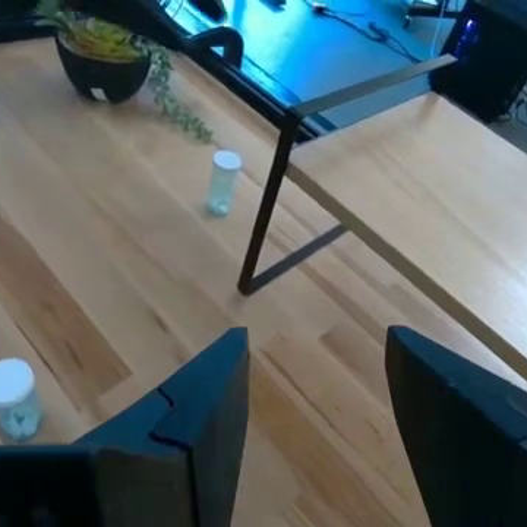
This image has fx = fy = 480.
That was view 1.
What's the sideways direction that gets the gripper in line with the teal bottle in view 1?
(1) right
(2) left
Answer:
2
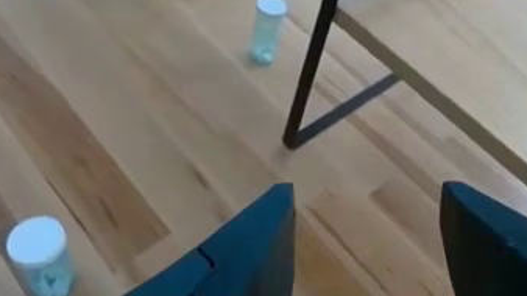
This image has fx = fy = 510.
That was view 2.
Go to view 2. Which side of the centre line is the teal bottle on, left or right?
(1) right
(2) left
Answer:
2
